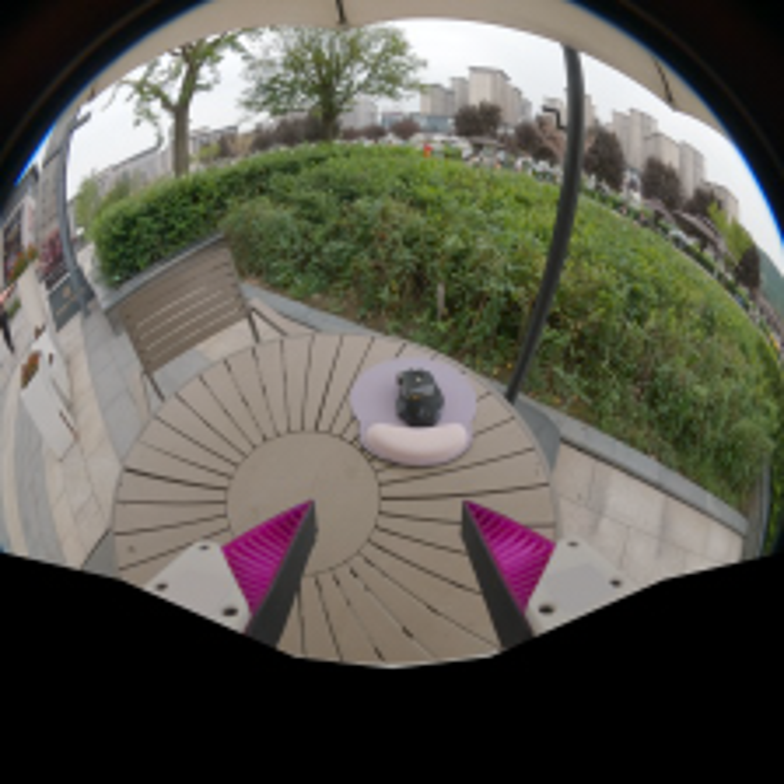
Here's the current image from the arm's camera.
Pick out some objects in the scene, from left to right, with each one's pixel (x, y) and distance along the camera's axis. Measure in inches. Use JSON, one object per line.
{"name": "brown slatted chair", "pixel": [183, 302], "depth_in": 34.4}
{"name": "purple mouse pad", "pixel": [383, 435], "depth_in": 19.0}
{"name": "black camera", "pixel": [418, 400], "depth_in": 20.2}

